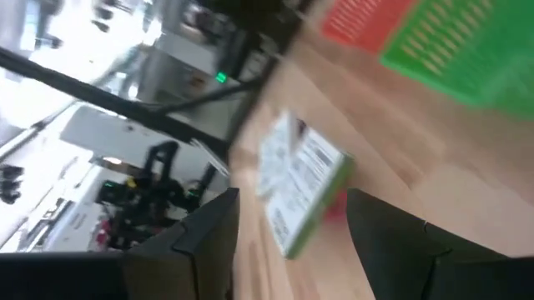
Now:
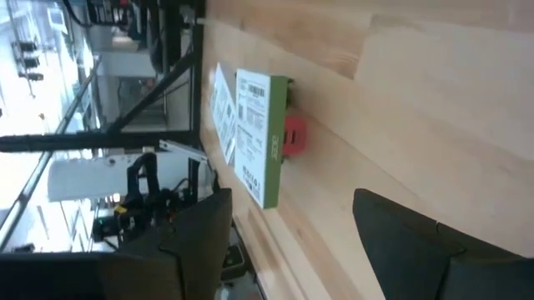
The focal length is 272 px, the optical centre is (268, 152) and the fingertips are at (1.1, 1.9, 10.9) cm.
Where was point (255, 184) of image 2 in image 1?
[283, 231]
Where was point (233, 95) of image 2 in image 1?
[293, 143]
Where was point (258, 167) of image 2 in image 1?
[294, 219]
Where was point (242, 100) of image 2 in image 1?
[304, 156]
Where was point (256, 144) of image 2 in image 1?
[302, 201]
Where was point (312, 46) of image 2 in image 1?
[382, 139]
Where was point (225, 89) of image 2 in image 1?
[285, 133]
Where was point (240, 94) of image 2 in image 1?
[304, 150]
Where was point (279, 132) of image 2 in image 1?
[327, 201]
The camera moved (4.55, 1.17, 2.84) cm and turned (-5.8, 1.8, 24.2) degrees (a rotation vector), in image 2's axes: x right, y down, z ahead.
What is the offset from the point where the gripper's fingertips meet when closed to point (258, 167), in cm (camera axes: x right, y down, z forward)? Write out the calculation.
In image 1: (294, 219)
Lens distortion: small
Without the rotation = (294, 219) rotated by (5.8, -1.8, -24.2) degrees = (304, 177)
Disparity in x = 304 − 258 = 46 px
Pixels from centre = 304 − 268 = 36 px
Depth = (focal length × move right − pixels from centre × move ahead) / disparity = (272 × 4.55 − 36 × 2.84) / 46 = (1237.6 − 102.24) / 46 = 1135.36 / 46 = 24.7 cm
Right of the camera = (x − centre x) × depth / focal length = (258 − 268) × 24.7 / 272 = -0.9 cm
Down from the camera = (y − centre y) × depth / focal length = (167 − 152) × 24.7 / 272 = 1.4 cm
From the fingertips = (right, down, depth) − fingertips = (-0.9, 1.4, 24.7) − (1.1, 1.9, 10.9) = (-2.0, -0.5, 13.8) cm
Would closing now pinch that exact spot? no
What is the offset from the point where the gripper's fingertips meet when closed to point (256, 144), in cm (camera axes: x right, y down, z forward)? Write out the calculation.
In image 1: (302, 201)
Lens distortion: small
Without the rotation = (302, 201) rotated by (5.8, -1.8, -24.2) degrees = (304, 158)
Disparity in x = 304 − 256 = 48 px
Pixels from centre = 304 − 268 = 36 px
Depth = (focal length × move right − pixels from centre × move ahead) / disparity = (272 × 4.55 − 36 × 2.84) / 48 = (1237.6 − 102.24) / 48 = 1135.36 / 48 = 23.7 cm
Right of the camera = (x − centre x) × depth / focal length = (256 − 268) × 23.7 / 272 = -1.0 cm
Down from the camera = (y − centre y) × depth / focal length = (144 − 152) × 23.7 / 272 = -0.7 cm
From the fingertips = (right, down, depth) − fingertips = (-1.0, -0.7, 23.7) − (1.1, 1.9, 10.9) = (-2.1, -2.6, 12.8) cm
Would closing now pinch that exact spot? no
